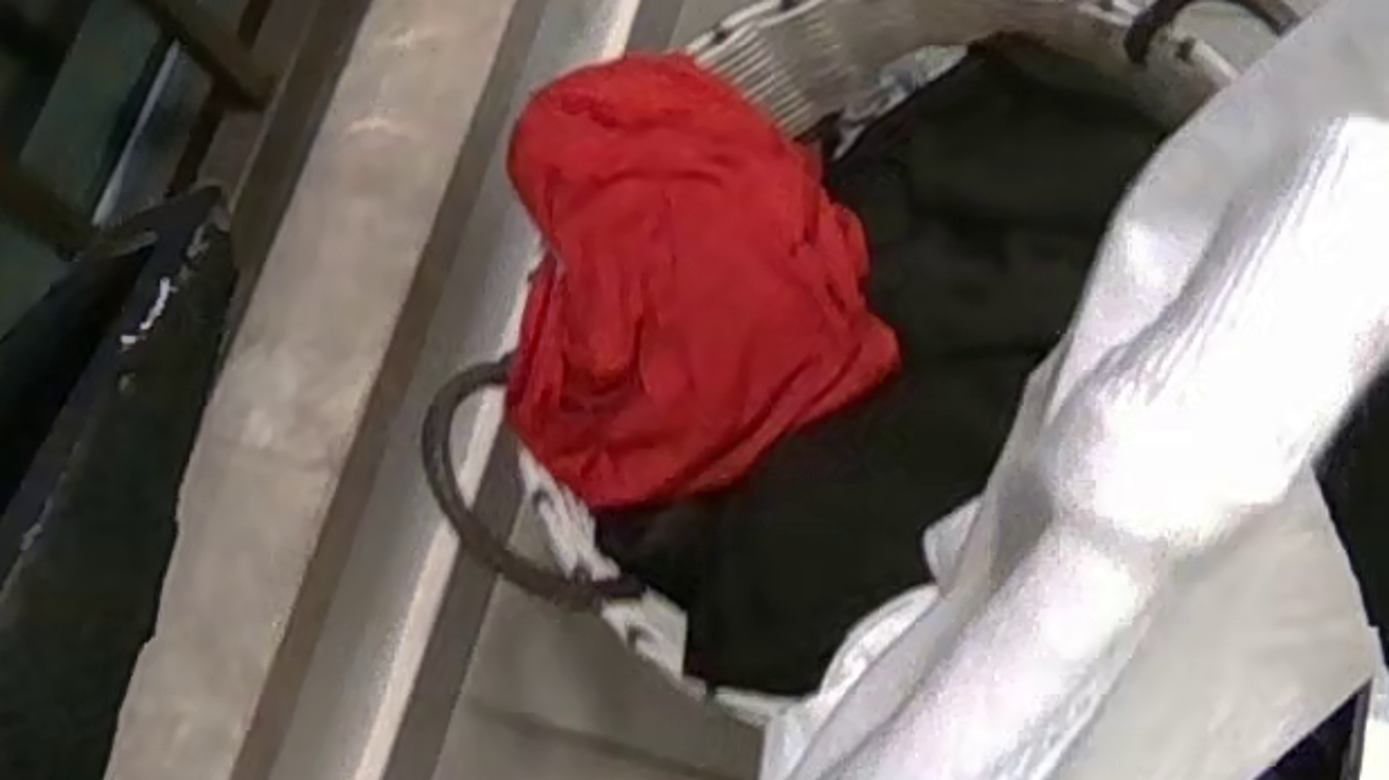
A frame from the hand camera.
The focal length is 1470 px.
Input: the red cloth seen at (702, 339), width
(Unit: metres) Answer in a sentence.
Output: In reality, the red cloth seen at (702, 339) is 0.167 m wide.
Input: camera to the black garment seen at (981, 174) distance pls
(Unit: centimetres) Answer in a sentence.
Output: The black garment seen at (981, 174) appears at a camera distance of 69.4 cm.
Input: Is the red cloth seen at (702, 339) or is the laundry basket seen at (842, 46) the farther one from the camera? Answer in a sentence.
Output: Depth comparison of the red cloth seen at (702, 339) and the laundry basket seen at (842, 46): the farther is the laundry basket.
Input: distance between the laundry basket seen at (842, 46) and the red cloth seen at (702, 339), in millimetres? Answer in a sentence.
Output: Taking depth into account, the laundry basket seen at (842, 46) and the red cloth seen at (702, 339) are 206 mm apart.
